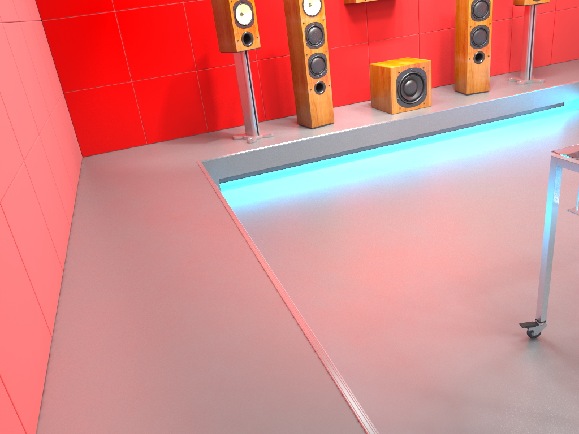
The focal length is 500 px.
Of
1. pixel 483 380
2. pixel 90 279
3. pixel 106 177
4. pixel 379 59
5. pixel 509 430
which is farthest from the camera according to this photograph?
pixel 379 59

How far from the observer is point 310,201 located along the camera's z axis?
3187 millimetres

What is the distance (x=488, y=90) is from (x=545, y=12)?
129 centimetres

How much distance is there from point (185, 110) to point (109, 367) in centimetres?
284

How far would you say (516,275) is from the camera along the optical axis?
215 centimetres

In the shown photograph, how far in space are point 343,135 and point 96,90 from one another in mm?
1878

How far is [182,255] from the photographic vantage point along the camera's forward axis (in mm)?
2152

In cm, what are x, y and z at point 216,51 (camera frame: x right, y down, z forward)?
(-57, -130, 395)

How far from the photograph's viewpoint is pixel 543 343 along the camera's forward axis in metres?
1.75

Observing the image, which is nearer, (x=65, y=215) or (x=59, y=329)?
(x=59, y=329)

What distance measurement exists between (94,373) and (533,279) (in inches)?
68.3

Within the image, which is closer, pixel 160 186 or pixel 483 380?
pixel 483 380

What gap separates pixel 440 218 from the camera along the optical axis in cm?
274

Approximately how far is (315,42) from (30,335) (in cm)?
284

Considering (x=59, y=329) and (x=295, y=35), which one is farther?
(x=295, y=35)

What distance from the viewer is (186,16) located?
3789mm

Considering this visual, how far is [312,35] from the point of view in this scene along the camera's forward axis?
141 inches

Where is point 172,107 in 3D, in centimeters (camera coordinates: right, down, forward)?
(-93, -87, 399)

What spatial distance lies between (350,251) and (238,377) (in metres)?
1.23

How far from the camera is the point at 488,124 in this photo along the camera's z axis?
14.0 feet

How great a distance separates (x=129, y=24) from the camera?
12.1ft

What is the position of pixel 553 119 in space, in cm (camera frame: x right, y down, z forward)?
(219, -81, 416)

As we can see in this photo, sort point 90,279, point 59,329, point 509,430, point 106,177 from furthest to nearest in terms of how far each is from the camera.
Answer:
point 106,177 → point 90,279 → point 59,329 → point 509,430
